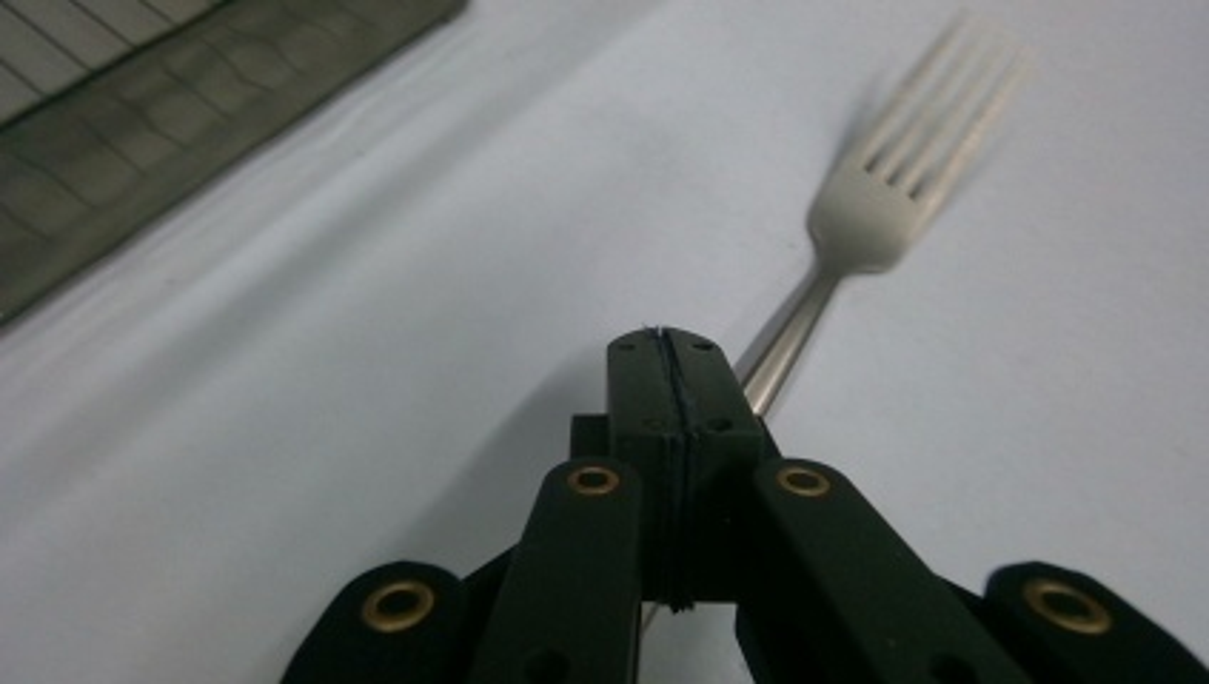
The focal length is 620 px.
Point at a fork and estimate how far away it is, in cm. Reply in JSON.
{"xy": [888, 186], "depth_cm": 14.4}
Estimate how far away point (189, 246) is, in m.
0.121
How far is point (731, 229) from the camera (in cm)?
13.6
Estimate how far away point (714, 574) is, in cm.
7.5
